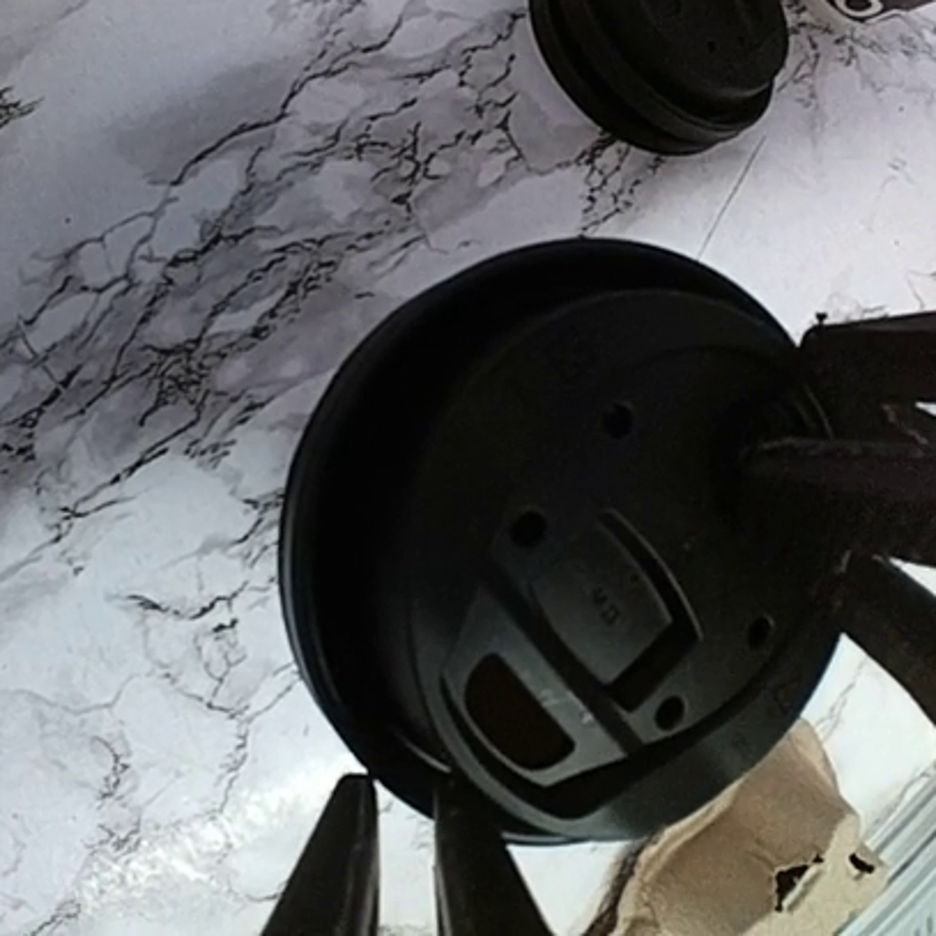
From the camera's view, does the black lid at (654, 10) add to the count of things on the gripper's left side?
No.
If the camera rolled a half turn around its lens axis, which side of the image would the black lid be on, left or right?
Left.
